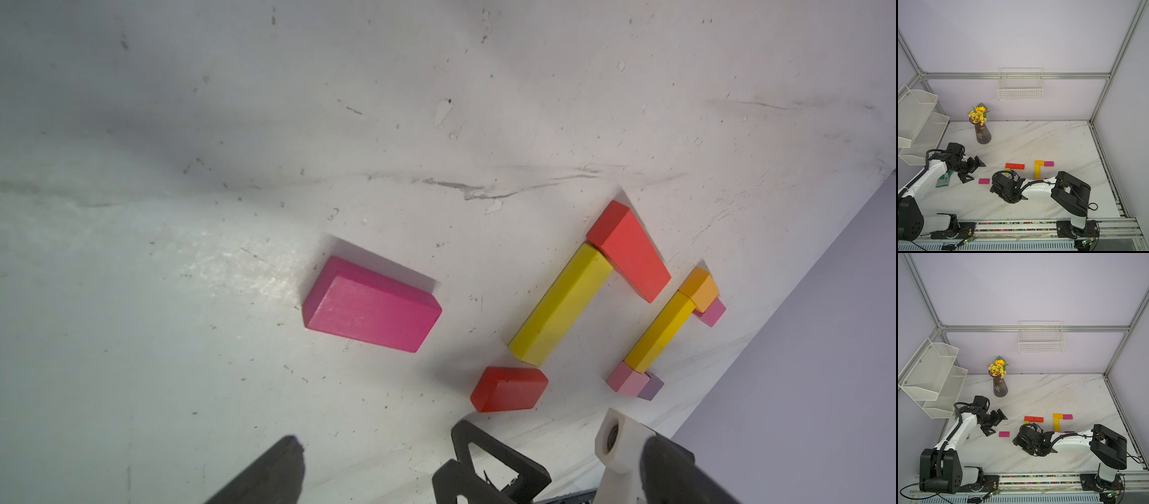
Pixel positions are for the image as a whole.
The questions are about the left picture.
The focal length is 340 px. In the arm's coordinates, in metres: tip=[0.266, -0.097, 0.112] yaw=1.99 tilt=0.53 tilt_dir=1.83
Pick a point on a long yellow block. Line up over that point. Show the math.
Long yellow block: pixel (559, 304)
Going straight down, the gripper lands at: (386, 293)
Error right in the image ≈ 0.113 m
Error up in the image ≈ -0.051 m
Image right, in the arm's axes = (cos(yaw), sin(yaw)) = (cos(1.99), sin(1.99)) = (-0.407, 0.913)
Image up, in the arm's axes = (-sin(yaw), cos(yaw)) = (-0.913, -0.407)
Move = error right * image right + error up * image up = 0.113 * (-0.407, 0.913) + (-0.051) * (-0.913, -0.407) = (0.001, 0.124) m
New position = tip + move = (0.266, -0.097) + (0.001, 0.124) = (0.267, 0.027) m
Distance to move = sqrt(0.001^2 + 0.124^2) = 0.124 m
Already lined up (within 0.02 m)? 0.124 >= 0.02, so no
